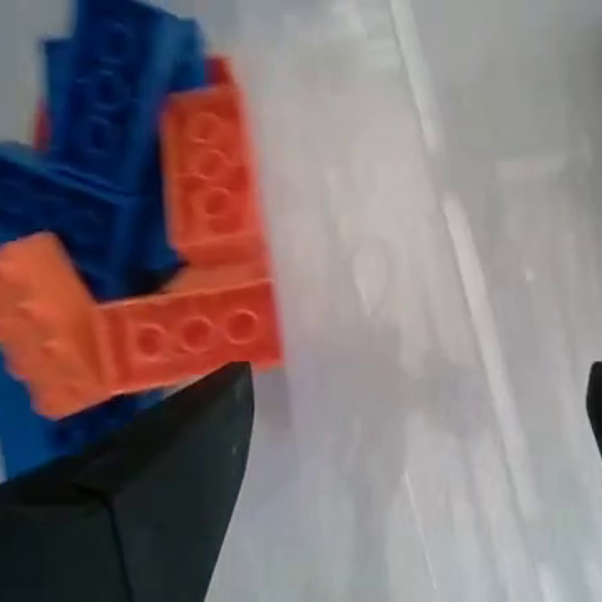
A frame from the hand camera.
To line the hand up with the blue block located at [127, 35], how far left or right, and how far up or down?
Left: 0.093 m, up: 0.076 m.
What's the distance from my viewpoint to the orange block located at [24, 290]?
~0.188 m.
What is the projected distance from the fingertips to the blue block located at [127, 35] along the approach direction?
~0.109 m.
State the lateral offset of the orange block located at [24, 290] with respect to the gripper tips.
Left: 0.130 m.
